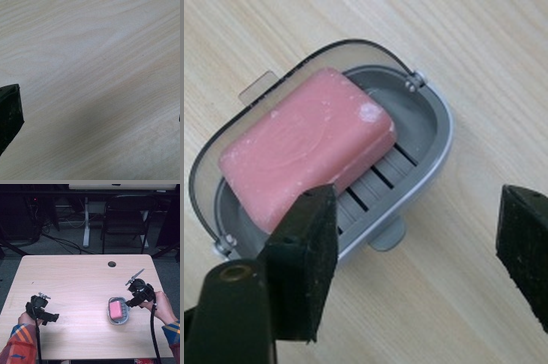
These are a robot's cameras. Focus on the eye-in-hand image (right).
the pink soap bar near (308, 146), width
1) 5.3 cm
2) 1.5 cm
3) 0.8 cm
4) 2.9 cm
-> 1
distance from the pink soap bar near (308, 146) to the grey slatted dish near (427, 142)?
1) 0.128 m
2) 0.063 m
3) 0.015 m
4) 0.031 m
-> 2
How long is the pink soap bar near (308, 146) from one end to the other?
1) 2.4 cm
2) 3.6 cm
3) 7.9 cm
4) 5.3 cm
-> 3
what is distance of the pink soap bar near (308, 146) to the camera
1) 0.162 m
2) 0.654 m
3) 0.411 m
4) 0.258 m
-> 1
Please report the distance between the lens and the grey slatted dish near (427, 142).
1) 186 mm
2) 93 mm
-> 1
